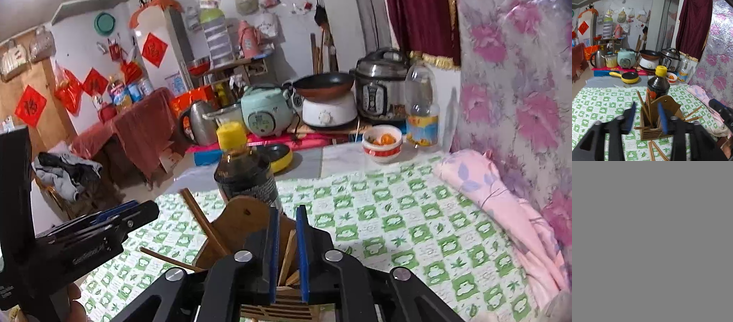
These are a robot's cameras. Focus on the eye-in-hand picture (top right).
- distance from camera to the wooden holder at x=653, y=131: 0.201 meters.
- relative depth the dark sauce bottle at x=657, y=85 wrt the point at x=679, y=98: -0.292 meters.
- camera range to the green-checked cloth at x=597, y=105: 0.336 meters.
